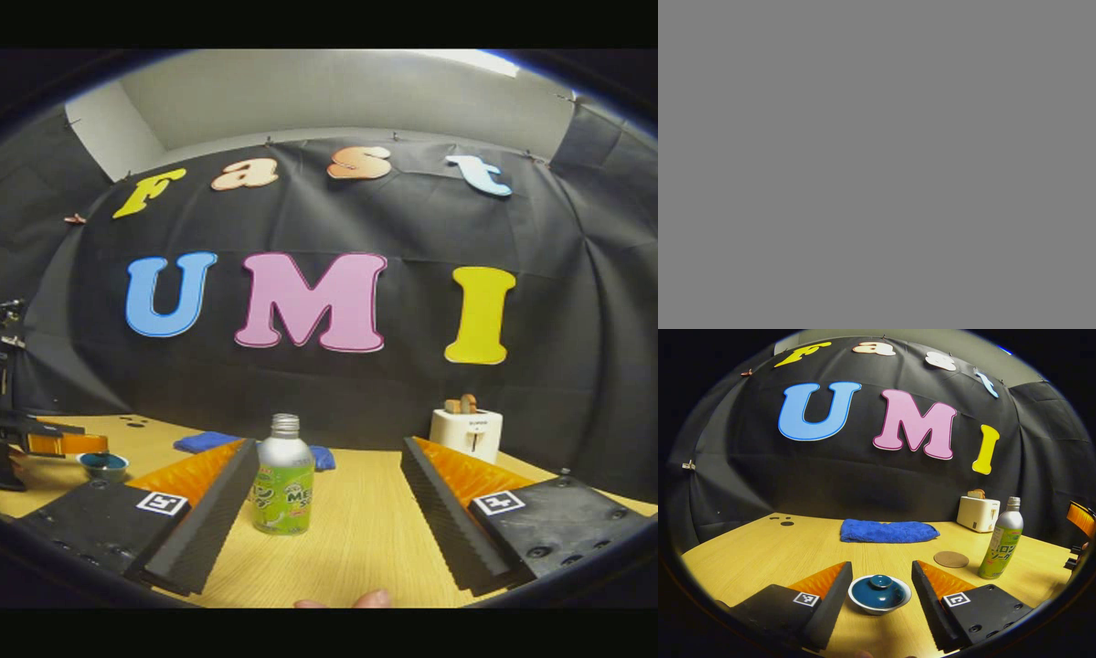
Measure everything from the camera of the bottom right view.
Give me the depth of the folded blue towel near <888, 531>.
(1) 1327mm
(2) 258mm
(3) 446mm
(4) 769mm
(3) 446mm
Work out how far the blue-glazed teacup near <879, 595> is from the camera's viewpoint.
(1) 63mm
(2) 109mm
(2) 109mm
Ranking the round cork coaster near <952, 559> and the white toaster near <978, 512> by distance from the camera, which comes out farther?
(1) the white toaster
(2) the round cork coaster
(1) the white toaster
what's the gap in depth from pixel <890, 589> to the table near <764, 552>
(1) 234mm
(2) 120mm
(2) 120mm
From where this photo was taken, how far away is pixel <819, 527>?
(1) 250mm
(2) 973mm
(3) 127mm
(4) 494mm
(4) 494mm
